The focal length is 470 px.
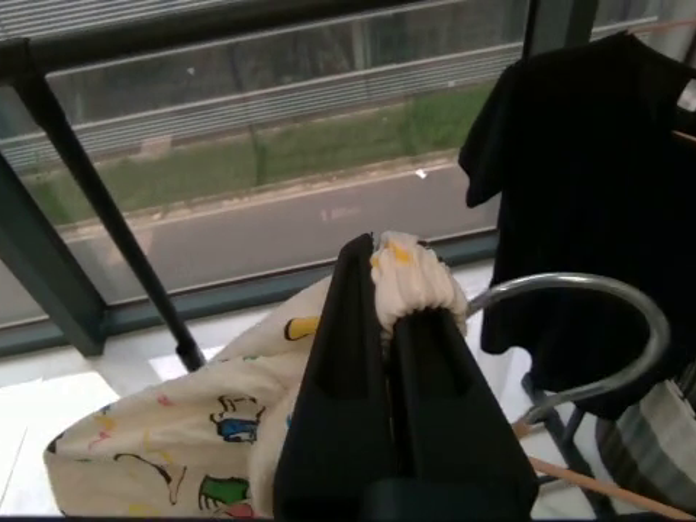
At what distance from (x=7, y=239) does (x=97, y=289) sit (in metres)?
0.416

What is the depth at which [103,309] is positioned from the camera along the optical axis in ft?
5.773

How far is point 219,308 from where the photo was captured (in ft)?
5.860

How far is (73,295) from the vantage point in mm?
1599

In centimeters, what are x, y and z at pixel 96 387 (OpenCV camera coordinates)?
(-87.5, 44.1, 161.1)

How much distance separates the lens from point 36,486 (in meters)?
1.371

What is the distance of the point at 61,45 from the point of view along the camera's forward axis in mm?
535

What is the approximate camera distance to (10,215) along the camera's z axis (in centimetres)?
139.3

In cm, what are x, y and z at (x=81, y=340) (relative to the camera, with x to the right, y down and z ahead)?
(-95.2, 28.3, 165.7)

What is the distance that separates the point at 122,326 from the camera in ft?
5.763

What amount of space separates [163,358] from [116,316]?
0.270 m

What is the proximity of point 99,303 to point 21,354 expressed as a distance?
365 mm

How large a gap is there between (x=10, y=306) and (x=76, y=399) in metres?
0.472

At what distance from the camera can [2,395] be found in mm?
1621

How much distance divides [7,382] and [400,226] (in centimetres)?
155.0

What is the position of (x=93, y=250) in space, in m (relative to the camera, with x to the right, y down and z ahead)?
(-0.913, -0.039, 1.665)

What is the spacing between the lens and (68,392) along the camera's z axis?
1.610 meters
